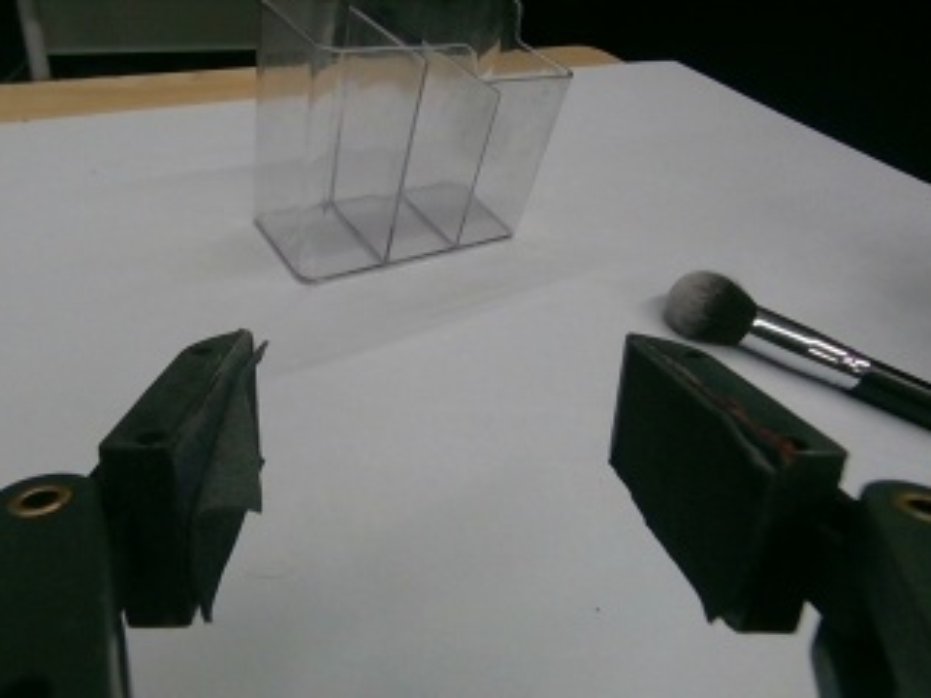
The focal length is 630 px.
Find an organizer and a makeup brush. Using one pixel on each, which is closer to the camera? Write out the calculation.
Organizer: at (408, 109), depth ≈ 24.1 cm
Makeup brush: at (717, 312), depth ≈ 28.6 cm
Depths: 24.1 < 28.6
Closer to the camera: organizer
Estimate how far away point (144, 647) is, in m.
0.161
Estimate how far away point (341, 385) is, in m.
0.240
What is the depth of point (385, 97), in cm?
23.2
